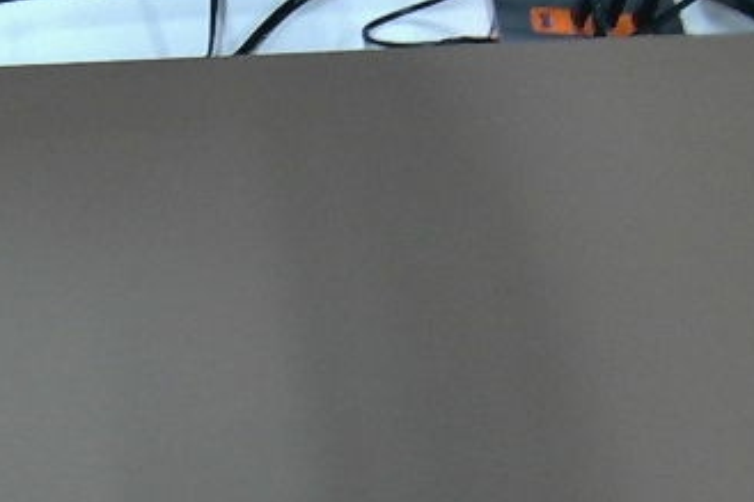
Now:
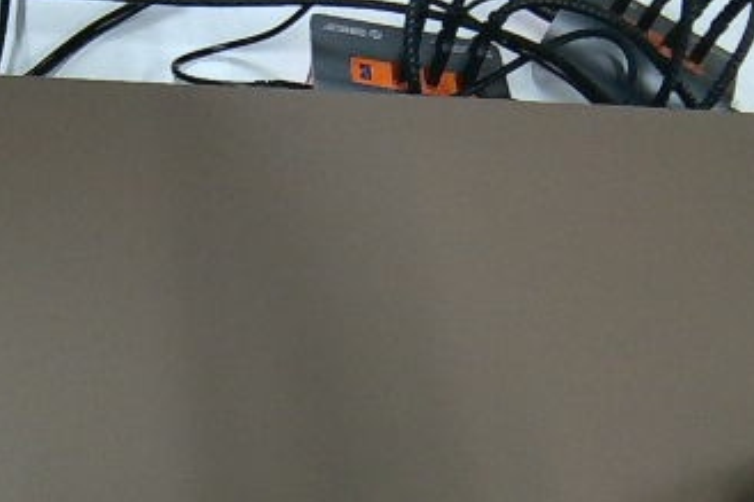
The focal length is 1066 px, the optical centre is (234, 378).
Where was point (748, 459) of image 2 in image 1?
out of view
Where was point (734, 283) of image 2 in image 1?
out of view
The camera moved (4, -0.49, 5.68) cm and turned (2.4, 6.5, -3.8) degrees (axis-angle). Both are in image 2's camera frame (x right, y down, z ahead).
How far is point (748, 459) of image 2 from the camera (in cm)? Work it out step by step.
Match in image 1: out of view, so can't triangulate
Depth ~ 35.5 cm
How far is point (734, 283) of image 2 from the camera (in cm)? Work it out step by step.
Match in image 1: out of view, so can't triangulate
Depth ~ 38.7 cm
